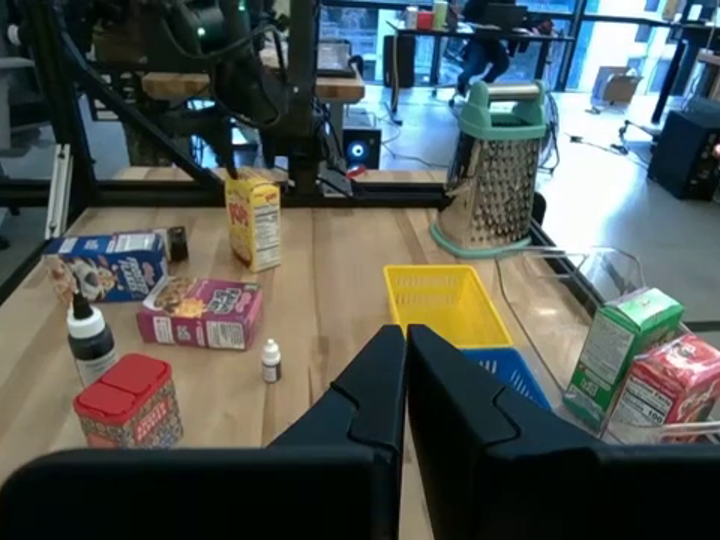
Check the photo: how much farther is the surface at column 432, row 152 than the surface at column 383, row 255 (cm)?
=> 246.5
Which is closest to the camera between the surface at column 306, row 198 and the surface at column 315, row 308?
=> surface at column 315, row 308
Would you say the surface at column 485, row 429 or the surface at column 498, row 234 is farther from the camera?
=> surface at column 498, row 234
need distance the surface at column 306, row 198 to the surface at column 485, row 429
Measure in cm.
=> 80.5
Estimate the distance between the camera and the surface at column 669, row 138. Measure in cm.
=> 316.6
